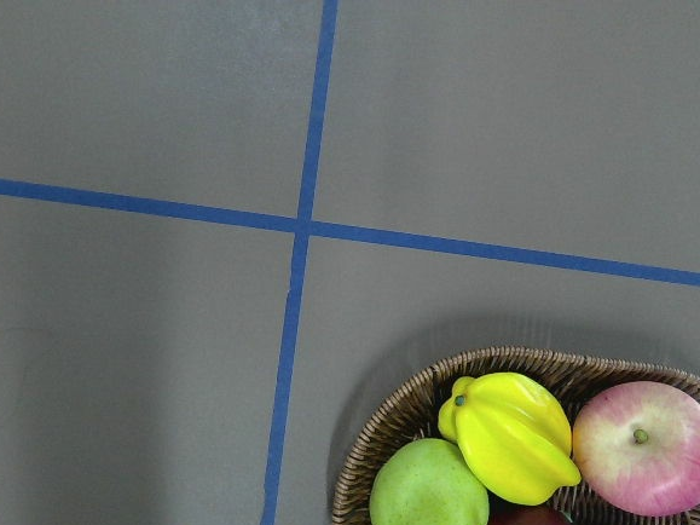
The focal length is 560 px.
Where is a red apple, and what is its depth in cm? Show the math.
Location: (636, 432)
Endpoints: (636, 382), (636, 513)
Span in pixels = 513 - 382 = 131 px
Real span ≈ 8.0 cm
Distance from the camera = focal length · real span / span in pixels = 560 · 8.0 / 131 = 34.2 cm
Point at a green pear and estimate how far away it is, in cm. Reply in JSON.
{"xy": [429, 511], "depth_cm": 32.2}
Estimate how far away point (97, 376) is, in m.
0.368
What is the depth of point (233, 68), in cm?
37.6
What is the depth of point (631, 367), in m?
0.369
